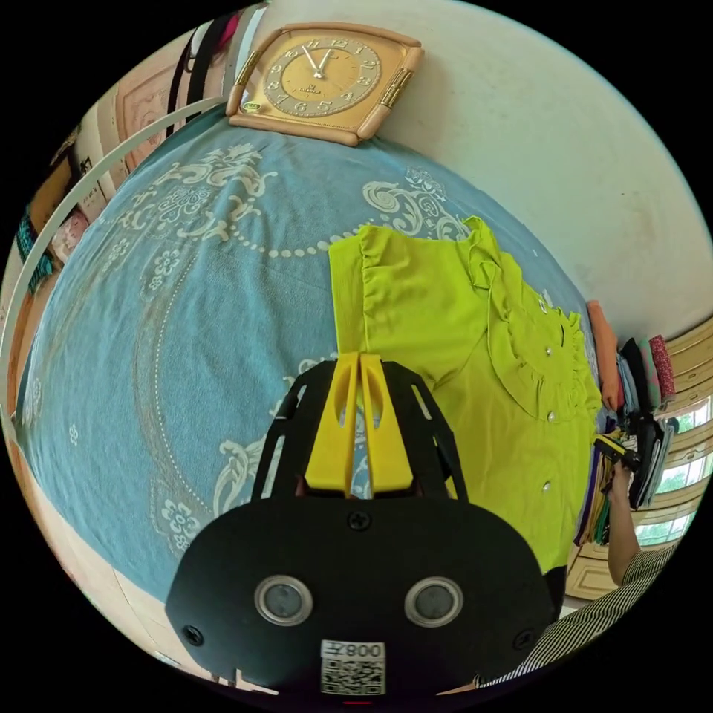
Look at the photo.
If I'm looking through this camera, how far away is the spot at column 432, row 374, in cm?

Approximately 19.5 cm.

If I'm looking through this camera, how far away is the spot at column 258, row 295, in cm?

Approximately 16.7 cm.

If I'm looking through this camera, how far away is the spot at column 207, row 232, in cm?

Approximately 16.2 cm.

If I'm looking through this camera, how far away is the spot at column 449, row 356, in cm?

Approximately 20.5 cm.

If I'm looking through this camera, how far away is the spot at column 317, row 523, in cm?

Approximately 4.5 cm.

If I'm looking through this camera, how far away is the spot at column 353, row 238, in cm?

Approximately 20.0 cm.

